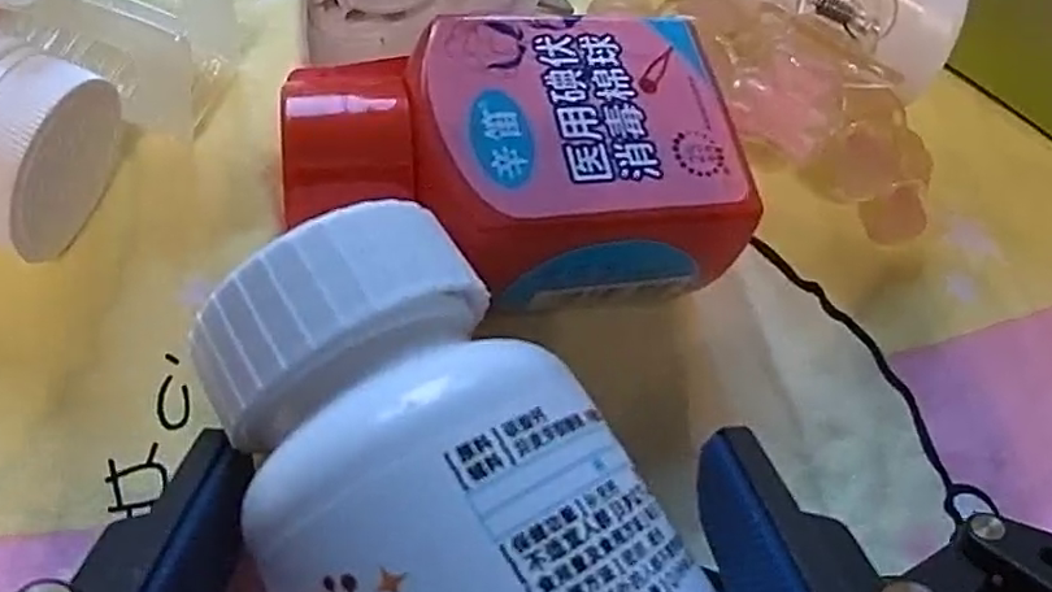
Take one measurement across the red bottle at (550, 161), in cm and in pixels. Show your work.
True size: about 8.0 cm
Edge pixels: (282, 161), (746, 161)
Size in the image = 746 - 282 = 464 px
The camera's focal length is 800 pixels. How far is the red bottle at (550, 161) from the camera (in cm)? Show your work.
Distance = focal length * true size / size in the image = 800 * 8.0 / 464 = 13.8 cm
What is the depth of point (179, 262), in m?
0.144
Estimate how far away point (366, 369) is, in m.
0.098
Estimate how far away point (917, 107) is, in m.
0.206
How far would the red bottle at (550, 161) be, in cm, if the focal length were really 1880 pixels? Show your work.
Distance = focal length * true size / size in the image = 1880 * 8.0 / 464 = 32.4 cm
